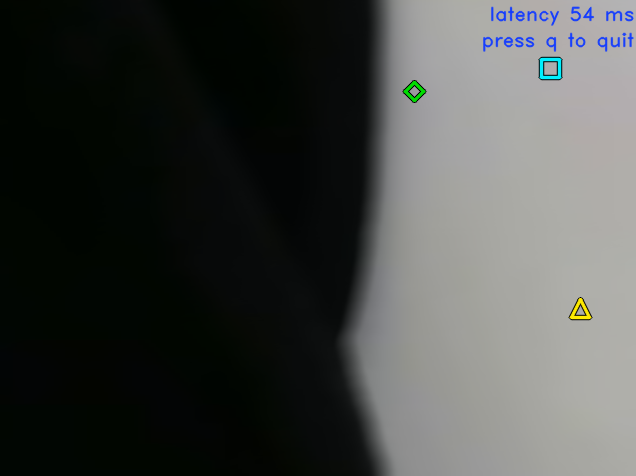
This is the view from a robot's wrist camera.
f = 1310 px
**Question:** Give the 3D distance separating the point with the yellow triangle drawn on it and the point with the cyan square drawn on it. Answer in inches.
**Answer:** 2.0 inches

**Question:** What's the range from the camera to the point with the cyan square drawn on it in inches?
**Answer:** 9.9 inches

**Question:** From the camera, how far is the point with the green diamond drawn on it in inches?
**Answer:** 9.6 inches

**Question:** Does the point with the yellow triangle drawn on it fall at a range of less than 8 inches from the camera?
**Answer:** no

